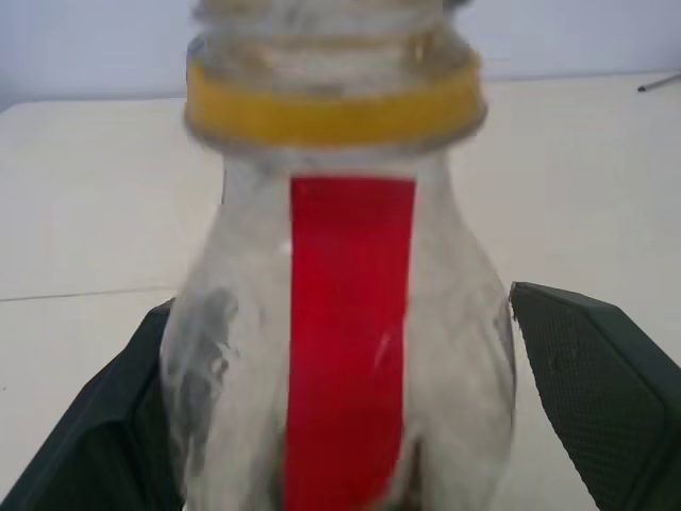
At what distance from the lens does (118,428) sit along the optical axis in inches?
2.34

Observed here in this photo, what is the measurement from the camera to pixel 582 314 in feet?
0.240

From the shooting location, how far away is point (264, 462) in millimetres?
73

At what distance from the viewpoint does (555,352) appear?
80mm

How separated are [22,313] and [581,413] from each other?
0.272 meters

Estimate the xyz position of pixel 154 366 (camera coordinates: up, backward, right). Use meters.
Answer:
(-0.018, -0.067, -0.031)

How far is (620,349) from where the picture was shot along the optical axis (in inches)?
2.58

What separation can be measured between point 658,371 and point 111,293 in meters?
0.257

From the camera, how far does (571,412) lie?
7.5 cm

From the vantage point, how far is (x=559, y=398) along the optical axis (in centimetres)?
7.9

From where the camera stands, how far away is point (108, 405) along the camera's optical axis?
0.199 feet

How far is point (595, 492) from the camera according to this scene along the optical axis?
0.068 metres

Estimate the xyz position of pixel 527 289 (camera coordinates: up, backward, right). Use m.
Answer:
(-0.007, -0.092, 0.041)

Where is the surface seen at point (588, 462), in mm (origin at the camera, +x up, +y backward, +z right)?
(-35, -70, 43)

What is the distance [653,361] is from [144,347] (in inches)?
3.26
